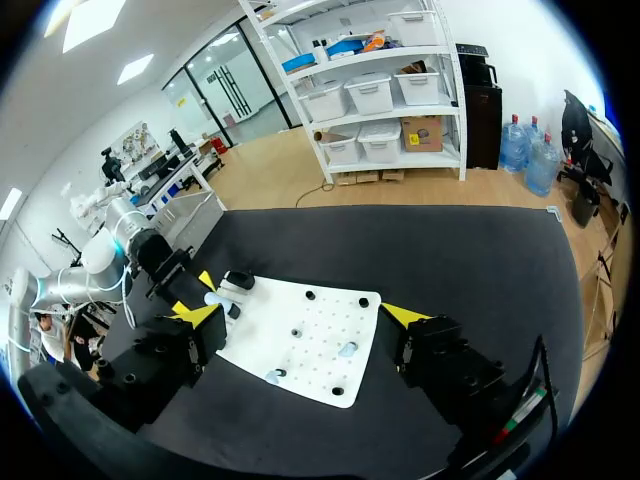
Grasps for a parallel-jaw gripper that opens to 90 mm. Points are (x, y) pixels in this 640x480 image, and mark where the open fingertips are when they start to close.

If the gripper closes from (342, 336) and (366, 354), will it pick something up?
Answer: Yes

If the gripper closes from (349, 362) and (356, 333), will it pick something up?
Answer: No

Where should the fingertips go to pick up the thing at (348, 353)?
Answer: [[335, 337], [365, 360]]

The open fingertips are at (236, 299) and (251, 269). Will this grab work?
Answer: Yes

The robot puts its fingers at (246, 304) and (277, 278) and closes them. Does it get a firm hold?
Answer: No

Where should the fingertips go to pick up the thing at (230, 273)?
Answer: [[231, 295], [260, 272]]

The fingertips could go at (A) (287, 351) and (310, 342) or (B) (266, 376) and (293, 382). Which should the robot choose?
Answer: B

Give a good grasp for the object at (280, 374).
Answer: [[275, 357], [280, 397]]

